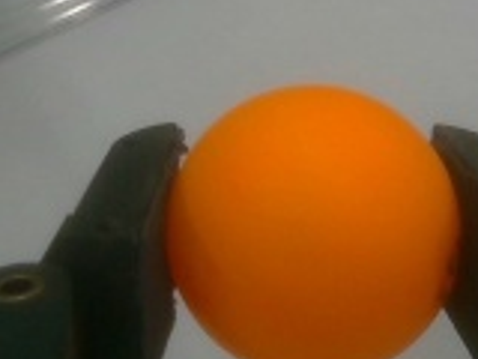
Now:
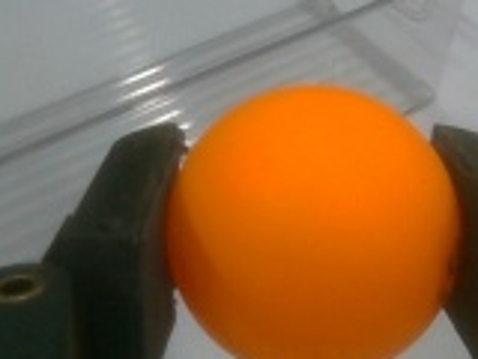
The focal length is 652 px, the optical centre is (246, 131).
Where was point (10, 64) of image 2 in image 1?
out of view
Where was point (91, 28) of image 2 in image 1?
out of view
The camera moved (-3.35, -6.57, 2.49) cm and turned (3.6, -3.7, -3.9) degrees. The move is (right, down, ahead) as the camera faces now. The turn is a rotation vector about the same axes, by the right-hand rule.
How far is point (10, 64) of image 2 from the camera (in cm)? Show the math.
Same point in image 1: out of view, so can't triangulate
Depth by eye ≈ 27.5 cm
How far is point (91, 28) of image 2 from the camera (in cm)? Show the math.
Same point in image 1: out of view, so can't triangulate
Depth by eye ≈ 28.6 cm
